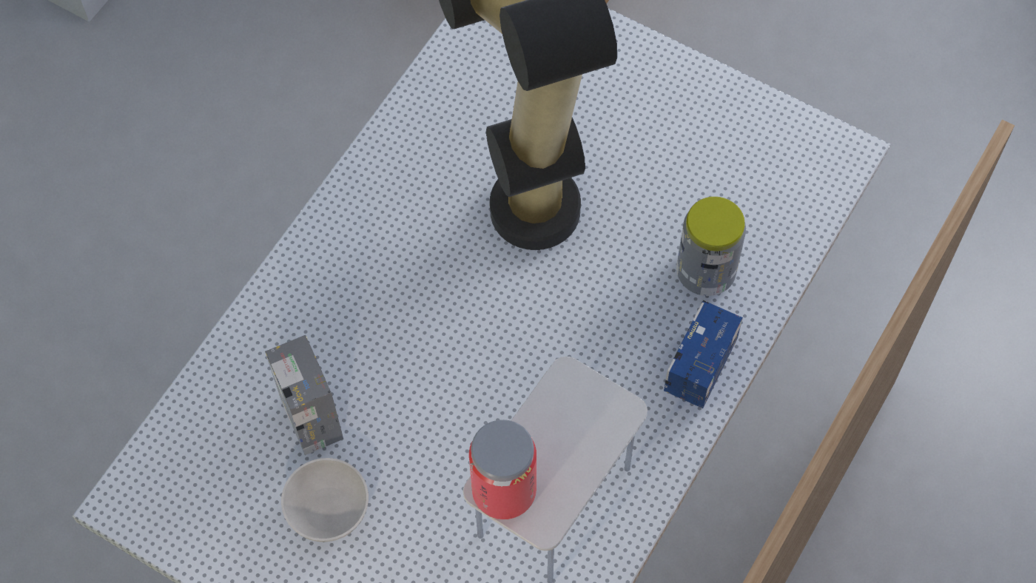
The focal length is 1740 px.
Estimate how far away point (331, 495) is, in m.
2.424
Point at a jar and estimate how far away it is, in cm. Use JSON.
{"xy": [503, 469], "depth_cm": 207.6}
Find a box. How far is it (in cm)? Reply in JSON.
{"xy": [702, 354], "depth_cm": 244.2}
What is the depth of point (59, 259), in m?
3.455
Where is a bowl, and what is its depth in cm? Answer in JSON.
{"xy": [325, 499], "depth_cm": 242.1}
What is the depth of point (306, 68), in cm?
365.4
